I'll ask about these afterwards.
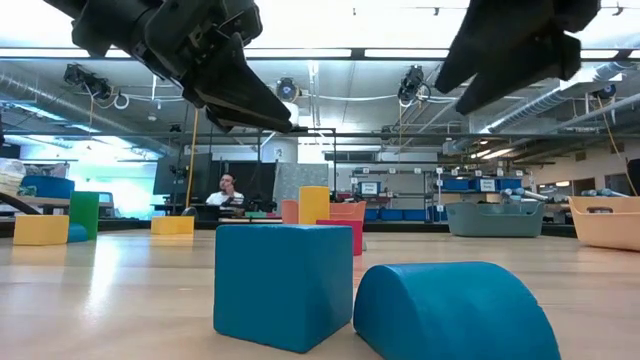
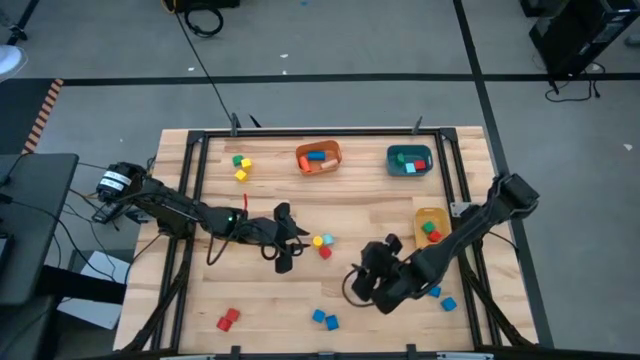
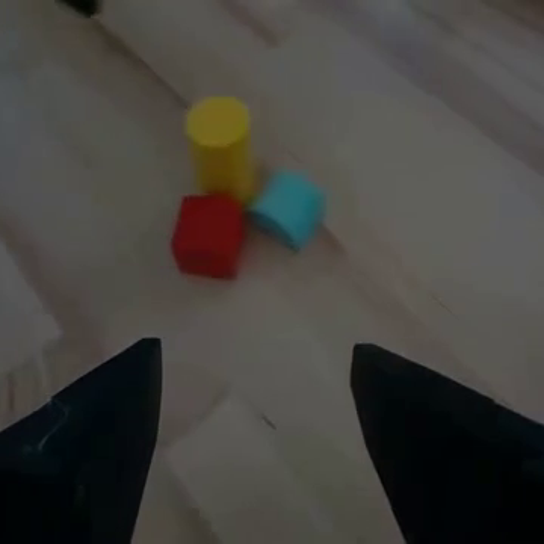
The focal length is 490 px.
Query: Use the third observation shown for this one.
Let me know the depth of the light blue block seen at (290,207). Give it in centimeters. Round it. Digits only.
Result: 25
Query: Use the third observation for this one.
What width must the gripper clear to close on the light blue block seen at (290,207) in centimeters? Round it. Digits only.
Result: 4
